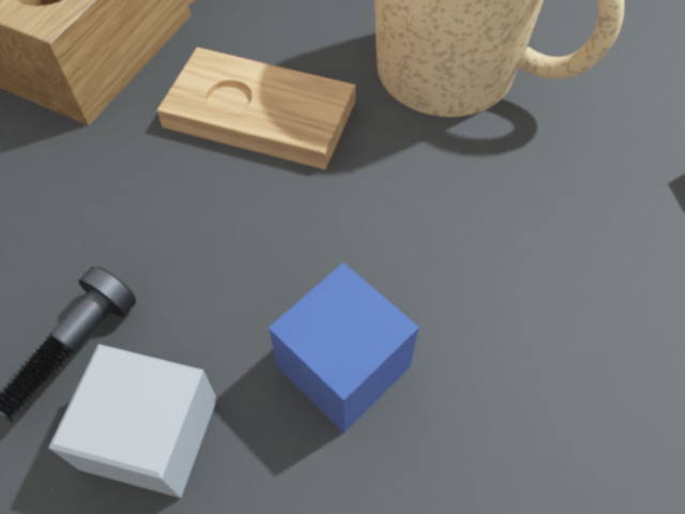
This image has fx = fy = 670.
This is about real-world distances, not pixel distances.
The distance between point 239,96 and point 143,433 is 17.6 cm.
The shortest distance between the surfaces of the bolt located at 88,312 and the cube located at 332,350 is 6.3 cm.
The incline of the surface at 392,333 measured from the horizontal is 0°.
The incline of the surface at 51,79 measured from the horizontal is 90°.
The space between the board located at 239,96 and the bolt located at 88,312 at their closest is 8.8 cm.
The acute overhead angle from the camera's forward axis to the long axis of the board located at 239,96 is 71°.
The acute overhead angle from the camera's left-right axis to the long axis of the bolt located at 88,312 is 58°.
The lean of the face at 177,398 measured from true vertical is 90°.
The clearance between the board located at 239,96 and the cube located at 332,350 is 7.3 cm.
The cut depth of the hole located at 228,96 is 0.4 cm.
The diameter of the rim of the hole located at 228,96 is 2.3 cm.
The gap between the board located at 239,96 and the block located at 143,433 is 11.9 cm.
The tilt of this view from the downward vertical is 31°.
